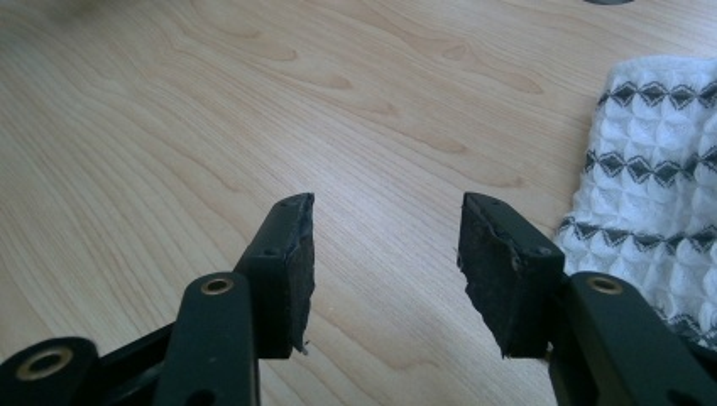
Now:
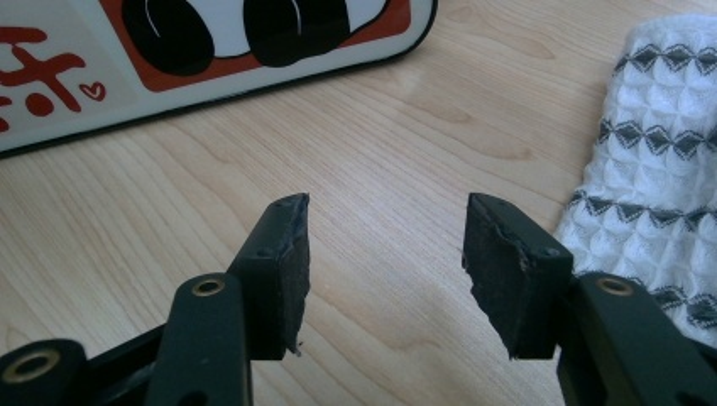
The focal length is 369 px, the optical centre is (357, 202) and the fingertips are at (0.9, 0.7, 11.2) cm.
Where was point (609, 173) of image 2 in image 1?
[595, 200]
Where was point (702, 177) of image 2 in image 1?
[681, 204]
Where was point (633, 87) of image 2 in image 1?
[614, 120]
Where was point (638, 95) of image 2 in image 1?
[619, 128]
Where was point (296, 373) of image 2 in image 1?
[302, 392]
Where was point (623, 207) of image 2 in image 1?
[609, 232]
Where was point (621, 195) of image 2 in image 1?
[607, 221]
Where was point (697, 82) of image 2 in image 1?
[672, 116]
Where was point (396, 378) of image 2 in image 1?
[397, 397]
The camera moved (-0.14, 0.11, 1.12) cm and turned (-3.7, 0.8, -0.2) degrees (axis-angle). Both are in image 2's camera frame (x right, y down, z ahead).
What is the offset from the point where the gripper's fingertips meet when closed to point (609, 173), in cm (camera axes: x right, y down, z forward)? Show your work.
Match in image 1: (595, 200)
Lens distortion: small
Corrected for the turn = (595, 200) rotated by (3.7, -0.8, 0.2) degrees = (588, 177)
Disparity in x = 588 - 609 = -21 px
Pixels from centre = 588 - 357 = 231 px
Depth = (focal length × move right - pixels from centre × move ahead) / disparity = (369 × (-0.14) - 231 × 1.12) / (-21) = (-51.66 - 258.72) / (-21) = -310.38 / (-21) = 14.8 cm
Right of the camera = (x - centre x) × depth / focal length = (609 - 357) × 14.8 / 369 = 10.1 cm
Down from the camera = (y - centre y) × depth / focal length = (173 - 202) × 14.8 / 369 = -1.2 cm
From the fingertips = (right, down, depth) - fingertips = (10.1, -1.2, 14.8) - (0.9, 0.7, 11.2) = (9.2, -1.9, 3.6) cm
Between the fingers? no
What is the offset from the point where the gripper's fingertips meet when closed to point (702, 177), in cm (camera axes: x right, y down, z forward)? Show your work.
Match in image 1: (681, 204)
Lens distortion: small
Corrected for the turn = (681, 204) rotated by (3.7, -0.8, 0.2) degrees = (673, 181)
Disparity in x = 673 - 702 = -29 px
Pixels from centre = 673 - 357 = 316 px
Depth = (focal length × move right - pixels from centre × move ahead) / disparity = (369 × (-0.14) - 316 × 1.12) / (-29) = (-51.66 - 353.92) / (-29) = -405.58 / (-29) = 14.0 cm
Right of the camera ≈ 13.3 cm
Down from the camera ≈ -1.0 cm
From the fingertips = (right, down, depth) - fingertips = (13.3, -1.0, 14.0) - (0.9, 0.7, 11.2) = (12.4, -1.7, 2.8) cm
Between the fingers? no
